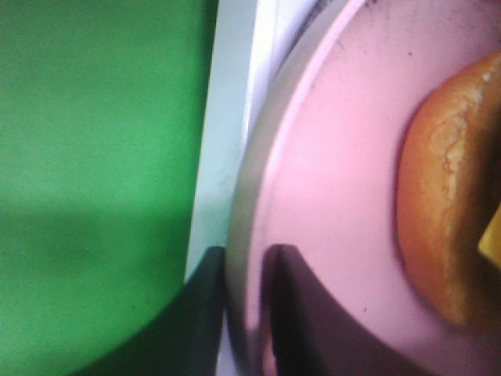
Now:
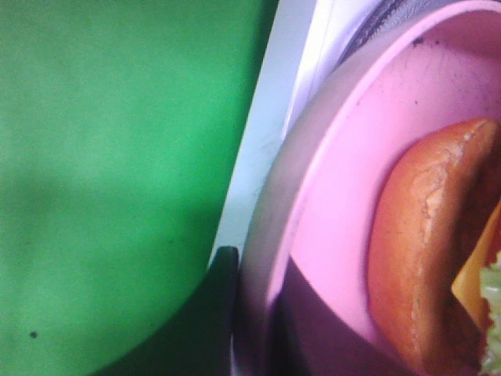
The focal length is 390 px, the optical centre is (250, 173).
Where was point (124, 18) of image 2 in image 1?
[32, 54]
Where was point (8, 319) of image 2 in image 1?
out of view
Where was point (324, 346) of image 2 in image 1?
on the gripper
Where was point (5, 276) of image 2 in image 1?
out of view
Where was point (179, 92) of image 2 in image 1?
[120, 132]
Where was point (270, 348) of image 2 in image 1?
on the gripper
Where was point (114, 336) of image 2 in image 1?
out of view
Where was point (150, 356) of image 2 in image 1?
on the gripper
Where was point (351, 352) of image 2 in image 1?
on the gripper
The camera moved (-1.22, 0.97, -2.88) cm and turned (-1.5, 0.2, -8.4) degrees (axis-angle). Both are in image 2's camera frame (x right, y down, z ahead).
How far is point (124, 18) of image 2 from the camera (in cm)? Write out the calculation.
Match in image 1: (32, 54)
Lens distortion: small
Without the rotation = (32, 54) rotated by (1.5, -0.2, 8.4) degrees = (49, 11)
Disparity in x = 49 − 124 = -75 px
Pixels from centre = 49 − 250 = -201 px
Depth = (focal length × move right − pixels from centre × move ahead) ÷ disparity = (390 × (-1.22) − (-201) × (-2.88)) ÷ (-75) = (-475.8 − 578.88) ÷ (-75) = -1054.68 ÷ (-75) = 14.1 cm
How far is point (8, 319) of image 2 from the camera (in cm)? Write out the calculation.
Match in image 1: out of view, so can't triangulate
Depth ≈ 13.3 cm
